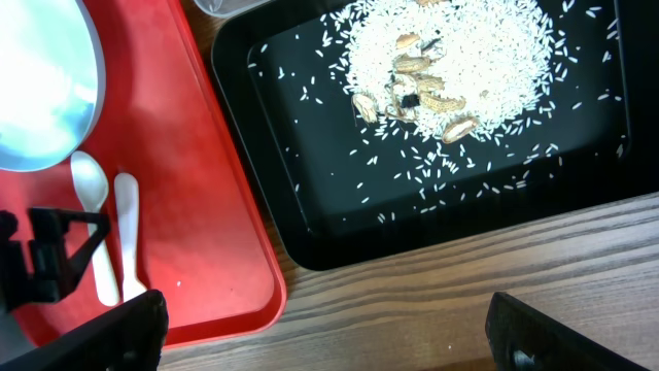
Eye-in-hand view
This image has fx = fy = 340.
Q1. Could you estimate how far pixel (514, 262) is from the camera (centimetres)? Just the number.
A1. 27.1

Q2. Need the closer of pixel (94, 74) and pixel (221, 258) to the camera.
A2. pixel (94, 74)

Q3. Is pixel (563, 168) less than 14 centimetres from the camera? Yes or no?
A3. No

